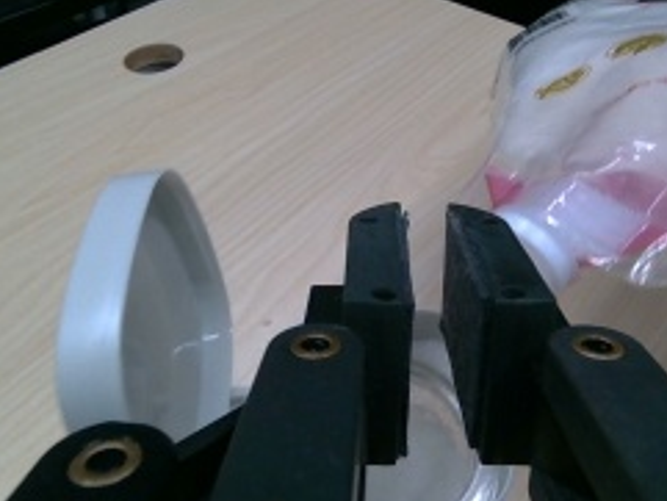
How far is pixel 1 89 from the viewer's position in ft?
1.628

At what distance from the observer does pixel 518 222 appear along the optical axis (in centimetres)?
13.2

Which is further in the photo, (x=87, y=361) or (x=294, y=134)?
(x=294, y=134)

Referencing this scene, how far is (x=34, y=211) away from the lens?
1.304 ft

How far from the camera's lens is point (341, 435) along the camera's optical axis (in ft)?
0.201

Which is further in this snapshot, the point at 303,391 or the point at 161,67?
the point at 161,67

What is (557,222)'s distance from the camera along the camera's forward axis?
5.09 inches

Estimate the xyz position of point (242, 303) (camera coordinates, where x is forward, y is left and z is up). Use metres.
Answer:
(0.339, 0.050, -0.029)

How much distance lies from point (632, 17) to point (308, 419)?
17.9 cm

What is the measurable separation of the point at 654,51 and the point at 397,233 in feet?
0.337

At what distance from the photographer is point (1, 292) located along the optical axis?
0.352 meters

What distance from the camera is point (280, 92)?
0.480 m

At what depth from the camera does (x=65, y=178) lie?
0.419 metres

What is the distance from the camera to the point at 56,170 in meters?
0.424

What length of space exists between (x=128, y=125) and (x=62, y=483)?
1.418ft

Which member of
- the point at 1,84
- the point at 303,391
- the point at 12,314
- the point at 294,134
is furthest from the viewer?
the point at 1,84

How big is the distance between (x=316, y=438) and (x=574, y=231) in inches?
3.51

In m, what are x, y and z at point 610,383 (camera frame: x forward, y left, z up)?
(0.066, -0.032, -0.015)

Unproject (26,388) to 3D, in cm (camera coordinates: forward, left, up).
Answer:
(30.9, 15.1, -6.9)

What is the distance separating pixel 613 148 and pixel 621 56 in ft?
0.136

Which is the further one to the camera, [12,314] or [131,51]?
[131,51]

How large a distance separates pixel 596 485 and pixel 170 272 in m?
0.132

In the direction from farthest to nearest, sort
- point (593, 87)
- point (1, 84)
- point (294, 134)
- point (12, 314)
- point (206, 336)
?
point (1, 84), point (294, 134), point (12, 314), point (206, 336), point (593, 87)
